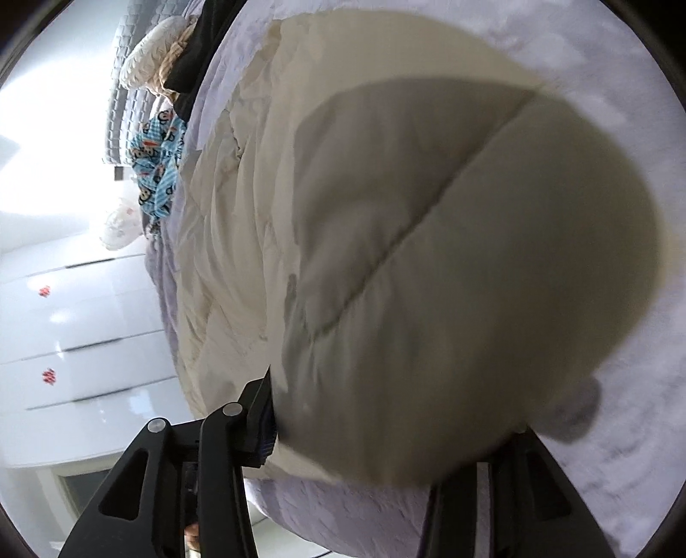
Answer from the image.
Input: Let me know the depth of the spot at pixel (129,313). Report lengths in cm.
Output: roughly 156.5 cm
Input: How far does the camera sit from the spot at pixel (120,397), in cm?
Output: roughly 122.0 cm
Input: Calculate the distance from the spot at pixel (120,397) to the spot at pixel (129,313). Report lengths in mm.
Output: roughly 660 mm
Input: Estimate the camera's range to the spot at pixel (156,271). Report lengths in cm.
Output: roughly 97.7 cm
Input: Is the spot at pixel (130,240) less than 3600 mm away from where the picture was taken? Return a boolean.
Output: true
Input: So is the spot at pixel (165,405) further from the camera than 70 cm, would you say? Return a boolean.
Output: true
